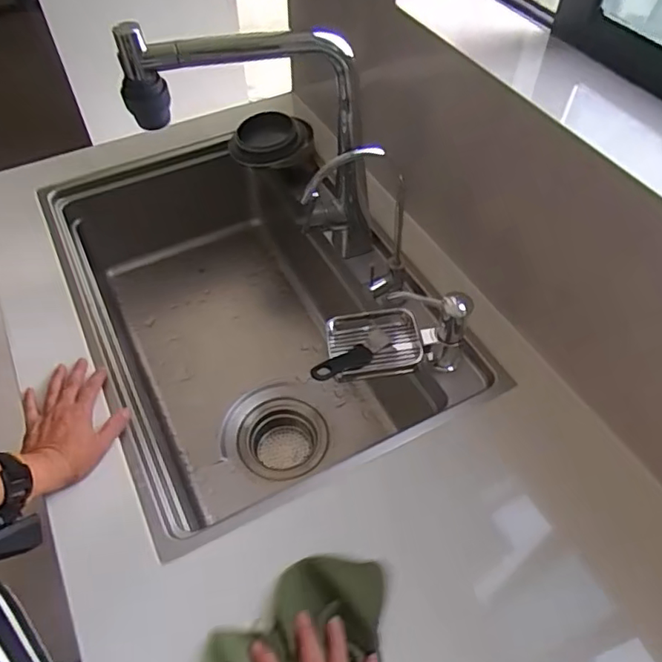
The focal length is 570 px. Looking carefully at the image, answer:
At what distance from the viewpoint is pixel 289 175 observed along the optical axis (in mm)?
1054

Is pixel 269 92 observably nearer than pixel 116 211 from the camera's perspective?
No

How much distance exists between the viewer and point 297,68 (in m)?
1.135

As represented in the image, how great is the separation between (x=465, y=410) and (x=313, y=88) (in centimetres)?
80.1

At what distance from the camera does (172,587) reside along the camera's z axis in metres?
0.571

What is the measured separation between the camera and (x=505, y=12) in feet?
2.316

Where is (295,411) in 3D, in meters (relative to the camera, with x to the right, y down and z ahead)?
(-0.059, 0.134, 0.957)

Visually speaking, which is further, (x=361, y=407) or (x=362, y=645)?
(x=361, y=407)

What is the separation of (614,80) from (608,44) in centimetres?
4.2

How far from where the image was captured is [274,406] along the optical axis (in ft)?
3.140

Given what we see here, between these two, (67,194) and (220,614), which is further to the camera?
(67,194)

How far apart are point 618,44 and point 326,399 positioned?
0.625 meters

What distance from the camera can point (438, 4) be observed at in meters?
0.746

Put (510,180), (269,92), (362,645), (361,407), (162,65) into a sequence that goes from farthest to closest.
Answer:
1. (269,92)
2. (361,407)
3. (510,180)
4. (162,65)
5. (362,645)

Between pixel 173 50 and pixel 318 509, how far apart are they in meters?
0.515

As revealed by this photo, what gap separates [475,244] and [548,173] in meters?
0.154

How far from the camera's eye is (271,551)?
1.958 feet

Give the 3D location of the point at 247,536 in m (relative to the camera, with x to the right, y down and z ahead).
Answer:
(-0.088, 0.217, 0.605)

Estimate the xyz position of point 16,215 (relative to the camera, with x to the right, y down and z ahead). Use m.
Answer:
(-0.504, -0.185, 0.921)

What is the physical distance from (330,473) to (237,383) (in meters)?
0.368

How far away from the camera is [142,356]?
97.6cm

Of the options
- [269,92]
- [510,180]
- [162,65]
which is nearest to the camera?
[162,65]

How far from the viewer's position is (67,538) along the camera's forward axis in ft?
1.940
